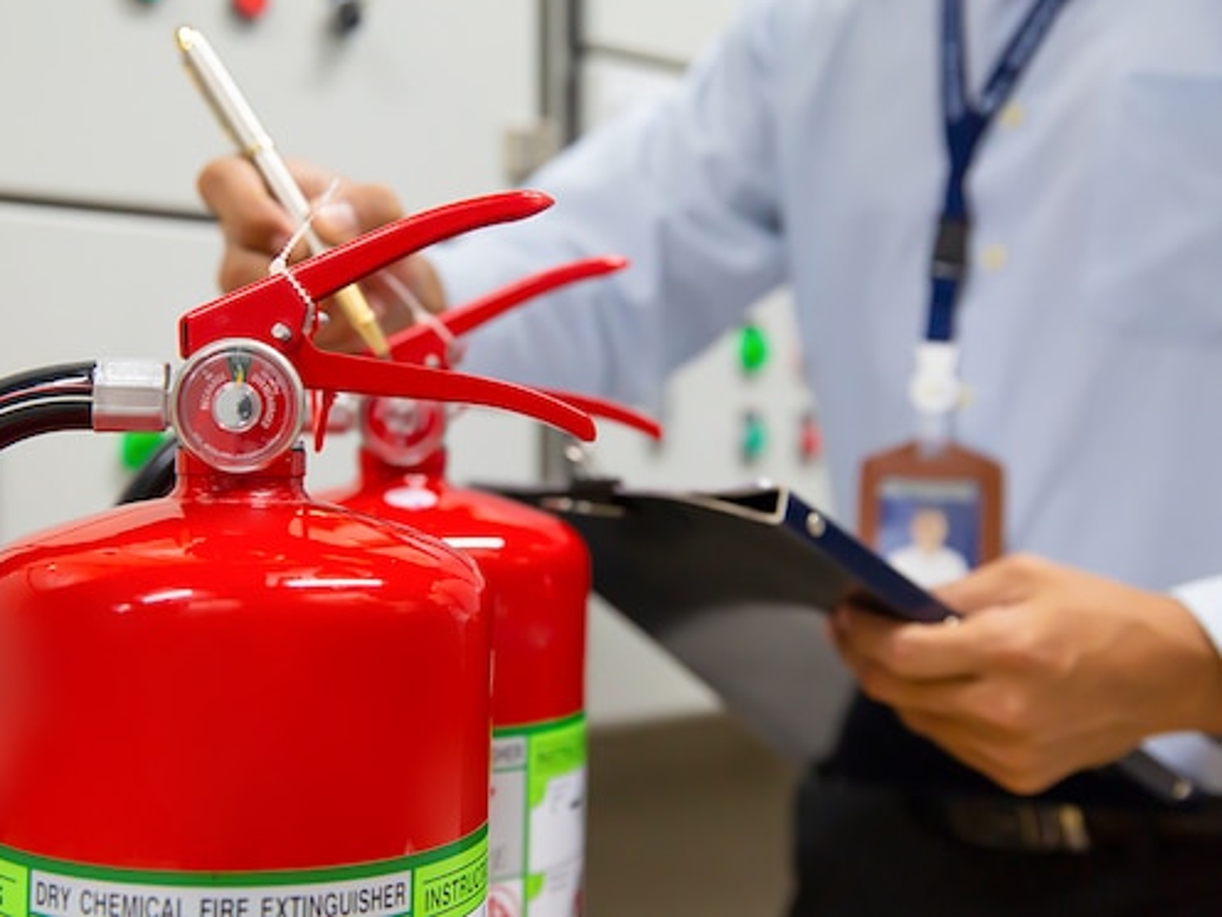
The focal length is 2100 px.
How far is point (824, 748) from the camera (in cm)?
96.8
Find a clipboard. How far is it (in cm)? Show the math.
Position in the image: (769, 587)
Opposite edges: (484, 489), (1193, 799)
Apparent span = √((1193 - 484)² + (799 - 489)²) = 774 px
Physical span ≈ 29.9 cm
Depth = focal length · physical span / apparent span = 2100 · 29.9 / 774 = 81.1 cm
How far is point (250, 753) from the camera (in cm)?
55.8
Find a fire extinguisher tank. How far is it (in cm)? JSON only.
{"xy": [230, 684], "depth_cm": 55.7}
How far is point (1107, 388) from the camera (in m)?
1.011
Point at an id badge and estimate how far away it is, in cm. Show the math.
Position in the image: (932, 511)
Opposite edges: (861, 486), (1001, 533)
Apparent span = √((1001 - 861)² + (533 - 486)²) = 148 px
Physical span ≈ 7.1 cm
Depth = focal length · physical span / apparent span = 2100 · 7.1 / 148 = 100.7 cm
